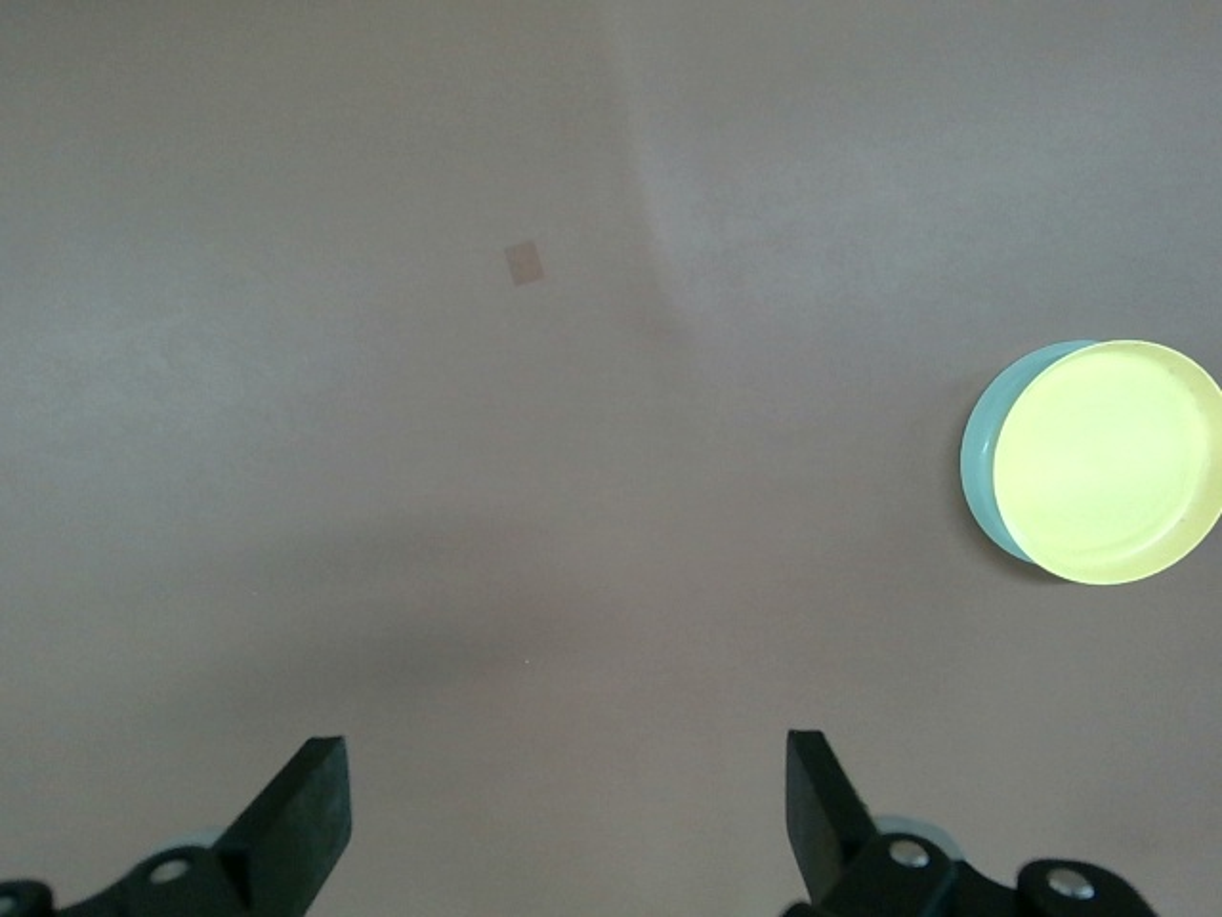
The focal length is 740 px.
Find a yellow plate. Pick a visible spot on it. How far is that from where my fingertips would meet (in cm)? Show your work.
Where the fingertips would meet: pixel (570, 746), depth ≈ 16.4 cm
Yellow plate: pixel (1110, 444), depth ≈ 57.0 cm
Ahead = object depth - fingertip depth = 57.0 - 16.4 = 40.6 cm
Right of the fingertips ≈ 39.4 cm
Down from the fingertips ≈ -8.0 cm
Distance = √(ahead² + right² + down²) = √(40.6² + 39.4² + (-8.0)²) = 57.1 cm
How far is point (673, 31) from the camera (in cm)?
54.1
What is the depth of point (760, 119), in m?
0.550
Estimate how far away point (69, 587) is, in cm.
60.0
